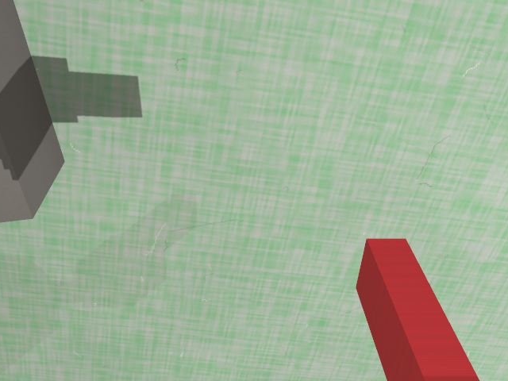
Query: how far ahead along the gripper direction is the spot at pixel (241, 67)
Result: 89 mm.
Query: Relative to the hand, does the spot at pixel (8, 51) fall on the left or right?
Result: Left.
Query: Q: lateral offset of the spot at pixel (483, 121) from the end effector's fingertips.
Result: 114 mm right.
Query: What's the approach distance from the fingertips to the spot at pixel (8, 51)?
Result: 70 mm.
